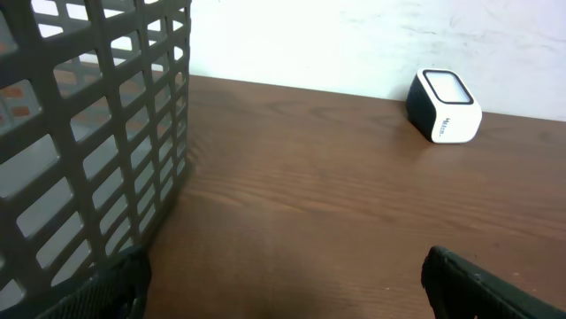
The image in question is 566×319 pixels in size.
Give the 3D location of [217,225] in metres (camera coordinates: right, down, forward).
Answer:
(-0.069, 0.067, 0.293)

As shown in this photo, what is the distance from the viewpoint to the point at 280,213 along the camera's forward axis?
31.6 cm

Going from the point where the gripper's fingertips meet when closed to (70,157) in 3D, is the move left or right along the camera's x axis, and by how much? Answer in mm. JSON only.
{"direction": "left", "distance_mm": 97}

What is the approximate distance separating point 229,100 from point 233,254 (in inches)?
12.31

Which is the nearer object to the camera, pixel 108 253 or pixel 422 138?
pixel 108 253

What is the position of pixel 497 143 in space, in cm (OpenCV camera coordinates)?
(37.2, -2.8, 49.8)

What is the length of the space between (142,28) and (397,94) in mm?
530

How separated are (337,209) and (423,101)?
0.897ft

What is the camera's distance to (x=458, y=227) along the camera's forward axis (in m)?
0.331

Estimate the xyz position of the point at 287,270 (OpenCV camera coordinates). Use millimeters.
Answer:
(3, 101, 263)

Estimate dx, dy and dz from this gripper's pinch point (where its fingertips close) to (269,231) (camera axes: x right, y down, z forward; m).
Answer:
(-0.015, 0.040, 0.201)

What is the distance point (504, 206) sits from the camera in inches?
14.57

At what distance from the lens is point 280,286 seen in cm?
25.1

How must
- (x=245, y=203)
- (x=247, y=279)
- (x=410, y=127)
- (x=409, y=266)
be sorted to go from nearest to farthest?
(x=247, y=279) → (x=409, y=266) → (x=245, y=203) → (x=410, y=127)

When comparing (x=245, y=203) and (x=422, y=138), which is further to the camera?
(x=422, y=138)

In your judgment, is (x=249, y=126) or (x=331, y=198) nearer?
(x=331, y=198)

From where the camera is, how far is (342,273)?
26.8cm

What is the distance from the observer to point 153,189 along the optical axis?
0.233 m

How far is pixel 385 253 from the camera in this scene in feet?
0.955

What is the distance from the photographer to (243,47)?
0.549m

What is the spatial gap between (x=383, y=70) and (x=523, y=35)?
0.246m

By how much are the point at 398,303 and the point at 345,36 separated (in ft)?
1.473

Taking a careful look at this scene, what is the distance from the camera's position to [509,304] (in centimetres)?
6.0

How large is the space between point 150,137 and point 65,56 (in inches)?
3.64

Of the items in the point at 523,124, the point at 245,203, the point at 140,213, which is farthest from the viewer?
the point at 523,124

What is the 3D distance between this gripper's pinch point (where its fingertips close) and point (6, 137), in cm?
10.4

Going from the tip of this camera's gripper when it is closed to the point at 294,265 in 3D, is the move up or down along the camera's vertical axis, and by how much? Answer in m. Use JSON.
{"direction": "down", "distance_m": 0.065}
